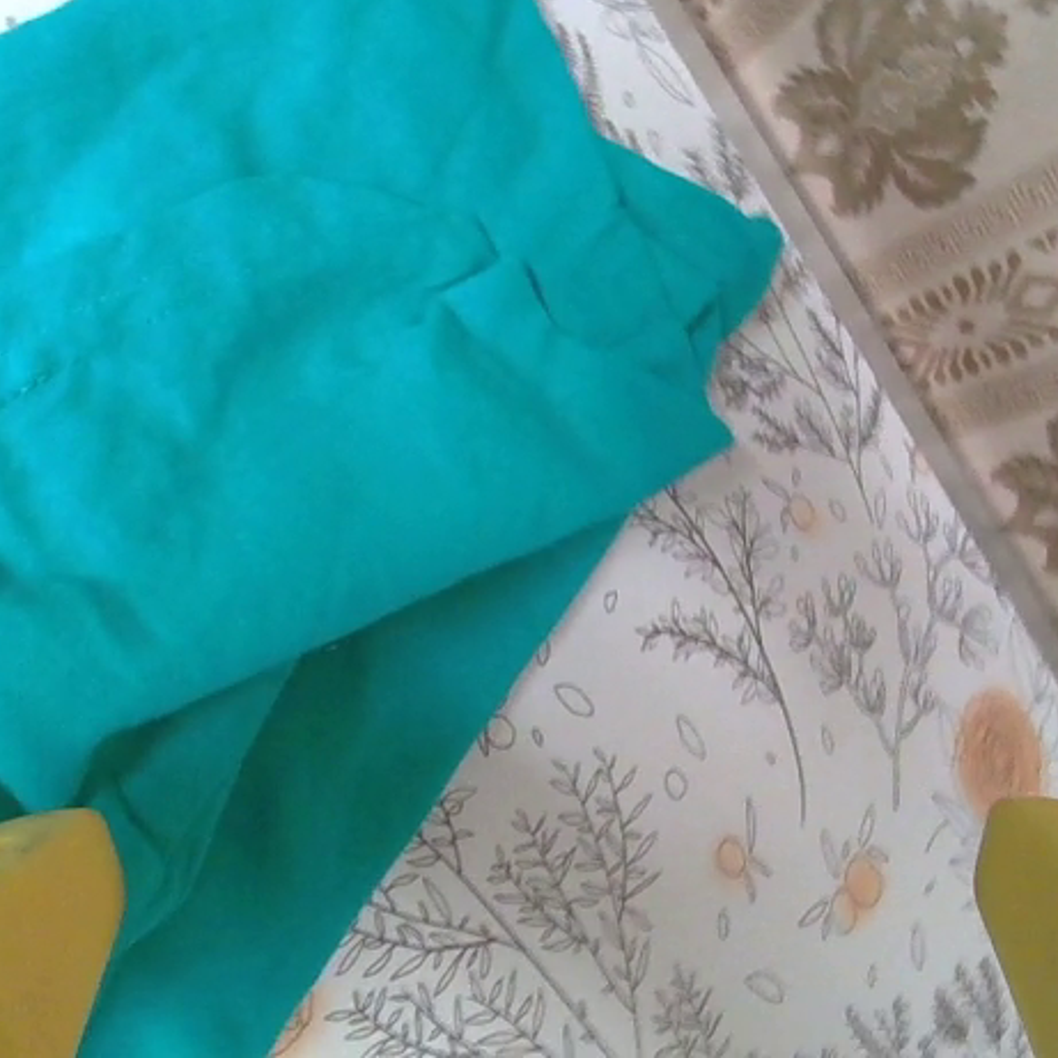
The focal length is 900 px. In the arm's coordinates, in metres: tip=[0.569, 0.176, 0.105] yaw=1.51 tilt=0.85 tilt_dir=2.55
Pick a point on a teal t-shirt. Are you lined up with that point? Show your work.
Teal t-shirt: pixel (209, 393)
Spot straight below the gripper: (336, 814)
Gap right in the picture: about -0.028 m
Gap up in the picture: about 0.067 m
Picture right, in the arm's axes = (cos(yaw), sin(yaw)) = (cos(1.51), sin(1.51)) = (0.061, 0.998)
Picture up, in the arm's axes = (-sin(yaw), cos(yaw)) = (-0.998, 0.061)
Move = gap right * picture right + gap up * picture up = -0.028 * (0.061, 0.998) + 0.067 * (-0.998, 0.061) = (-0.069, -0.024) m
Target = tip + move = (0.569, 0.176) + (-0.069, -0.024) = (0.500, 0.152) m
Length of the move = sqrt((-0.069)^2 + (-0.024)^2) = 0.073 m
Lined up (within 0.02 m)? 0.073 >= 0.02, so no
